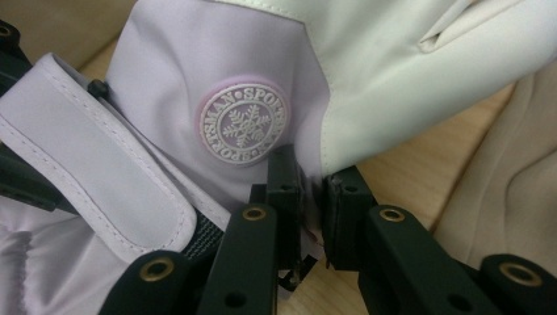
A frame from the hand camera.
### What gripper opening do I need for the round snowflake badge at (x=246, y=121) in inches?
Around 1.0 inches, I'd say.

